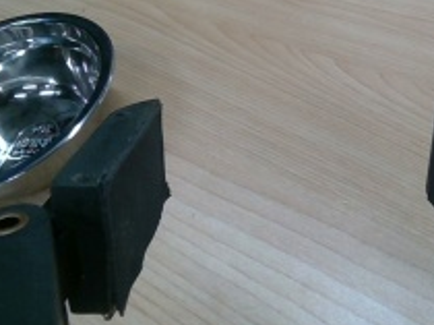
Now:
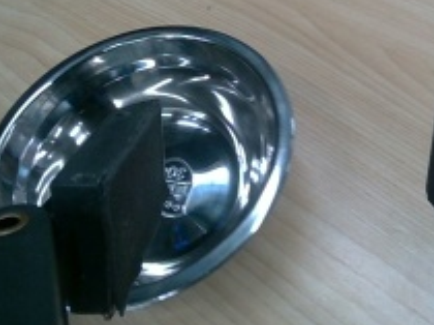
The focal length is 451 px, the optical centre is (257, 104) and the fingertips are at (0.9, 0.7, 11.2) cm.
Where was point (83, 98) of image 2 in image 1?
out of view
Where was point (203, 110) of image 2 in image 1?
[60, 80]
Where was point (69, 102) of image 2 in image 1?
out of view
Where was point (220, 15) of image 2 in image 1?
[92, 14]
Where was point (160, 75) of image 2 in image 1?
[30, 56]
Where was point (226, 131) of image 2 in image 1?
[81, 95]
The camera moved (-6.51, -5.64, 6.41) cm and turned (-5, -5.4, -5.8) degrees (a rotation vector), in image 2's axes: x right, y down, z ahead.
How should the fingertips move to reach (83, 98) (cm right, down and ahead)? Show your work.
In image 1: out of view, so can't triangulate
Depth by eye ≈ 22.6 cm
Right of the camera = (x - centre x) × depth / focal length = (83 - 257) × 22.6 / 451 = -8.7 cm
Down from the camera = (y - centre y) × depth / focal length = (98 - 104) × 22.6 / 451 = -0.3 cm
From the fingertips = (right, down, depth) - fingertips = (-8.7, -0.3, 22.6) - (0.9, 0.7, 11.2) = (-9.6, -1.0, 11.4) cm
Between the fingers? no
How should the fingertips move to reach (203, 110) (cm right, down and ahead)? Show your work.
In image 1: (60, 80)
Lens distortion: small
Corrected for the turn = (60, 80) rotated by (5, 5.4, 5.8) degrees = (112, 25)
Parallax in x = 112 - 203 = -91 px
Pixels from centre = 112 - 257 = -145 px
Depth = (focal length × move right - pixels from centre × move ahead) / parallax = (451 × (-6.51) - (-145) × 6.41) / (-91) = (-2936.01 - (-929.45)) / (-91) = -2006.56 / (-91) = 22.1 cm
Right of the camera = (x - centre x) × depth / focal length = (203 - 257) × 22.1 / 451 = -2.6 cm
Down from the camera = (y - centre y) × depth / focal length = (110 - 104) × 22.1 / 451 = 0.3 cm
From the fingertips = (right, down, depth) - fingertips = (-2.6, 0.3, 22.1) - (0.9, 0.7, 11.2) = (-3.5, -0.4, 10.9) cm
Between the fingers? no
